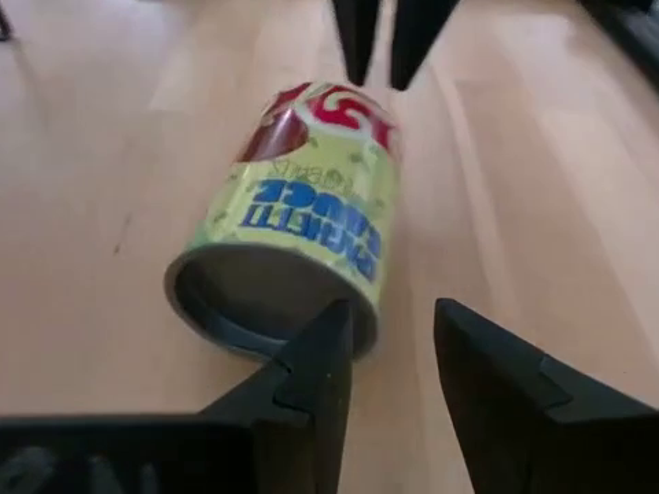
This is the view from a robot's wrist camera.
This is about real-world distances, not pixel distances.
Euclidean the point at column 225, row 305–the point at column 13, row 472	4.5 inches
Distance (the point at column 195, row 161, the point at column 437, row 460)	6.9 inches
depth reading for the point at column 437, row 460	5.4 inches
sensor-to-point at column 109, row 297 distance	6.9 inches
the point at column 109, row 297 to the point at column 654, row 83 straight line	14.5 inches
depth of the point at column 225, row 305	5.9 inches
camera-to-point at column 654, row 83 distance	11.9 inches
